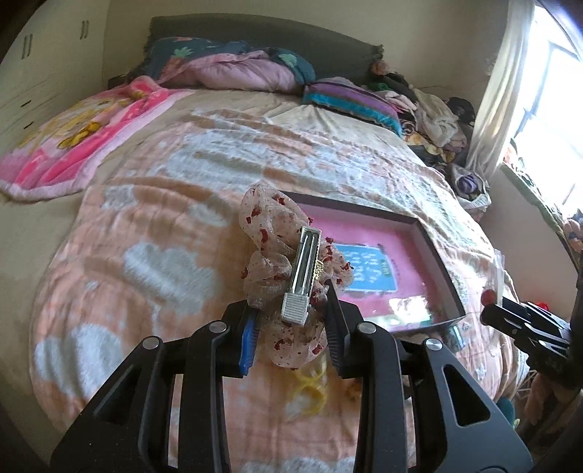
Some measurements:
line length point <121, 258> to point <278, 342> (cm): 25
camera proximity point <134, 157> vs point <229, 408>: point <229, 408>
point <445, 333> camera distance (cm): 25
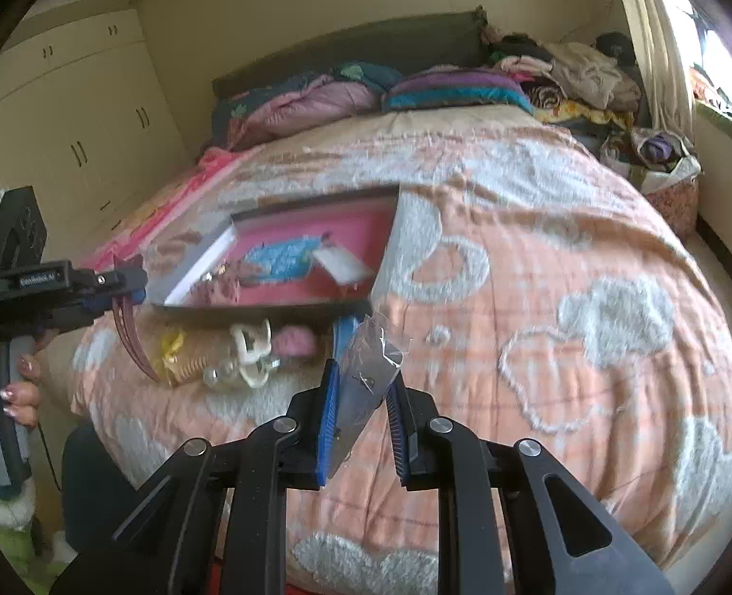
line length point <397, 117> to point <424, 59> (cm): 100
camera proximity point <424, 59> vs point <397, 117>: point <397, 117>
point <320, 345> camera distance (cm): 26
